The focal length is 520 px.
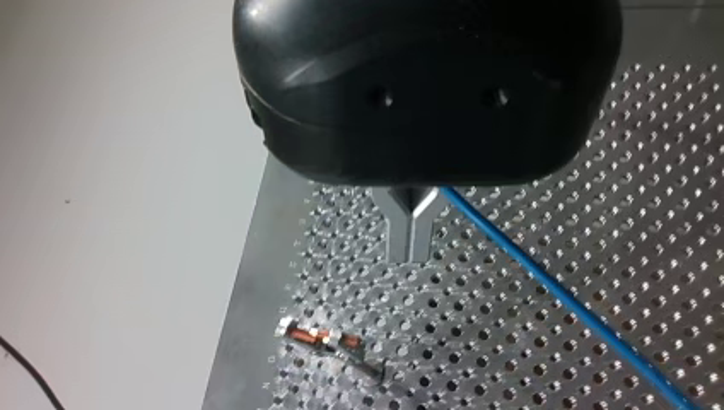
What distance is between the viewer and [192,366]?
435mm

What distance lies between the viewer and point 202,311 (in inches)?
17.87

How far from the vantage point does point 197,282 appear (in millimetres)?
467

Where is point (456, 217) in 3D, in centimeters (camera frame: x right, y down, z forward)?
(7.5, 0.1, 43.3)

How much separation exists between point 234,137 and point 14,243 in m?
0.255

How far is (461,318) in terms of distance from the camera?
39.8 centimetres

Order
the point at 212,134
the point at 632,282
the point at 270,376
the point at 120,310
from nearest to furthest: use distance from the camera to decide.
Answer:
the point at 632,282 < the point at 270,376 < the point at 120,310 < the point at 212,134

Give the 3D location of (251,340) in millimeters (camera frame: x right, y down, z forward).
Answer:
(-94, 101, 425)

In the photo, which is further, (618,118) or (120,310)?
(120,310)

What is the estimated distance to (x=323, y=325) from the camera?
418mm

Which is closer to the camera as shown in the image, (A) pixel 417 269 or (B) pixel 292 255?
(A) pixel 417 269

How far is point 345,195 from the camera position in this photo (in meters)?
0.462

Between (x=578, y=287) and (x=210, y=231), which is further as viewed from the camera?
(x=210, y=231)

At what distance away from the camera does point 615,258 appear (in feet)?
1.297

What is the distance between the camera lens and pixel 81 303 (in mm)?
487

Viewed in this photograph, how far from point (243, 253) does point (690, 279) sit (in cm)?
35.4

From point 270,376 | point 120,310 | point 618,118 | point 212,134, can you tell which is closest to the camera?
point 270,376

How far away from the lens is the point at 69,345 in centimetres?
47.1

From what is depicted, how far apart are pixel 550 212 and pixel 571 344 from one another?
10.4 centimetres

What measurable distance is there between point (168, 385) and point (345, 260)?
18.0 cm

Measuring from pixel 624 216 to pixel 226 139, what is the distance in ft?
1.223

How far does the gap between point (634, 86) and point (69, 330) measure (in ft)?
1.798

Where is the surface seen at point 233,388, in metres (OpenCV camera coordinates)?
(-0.106, 0.136, 0.412)
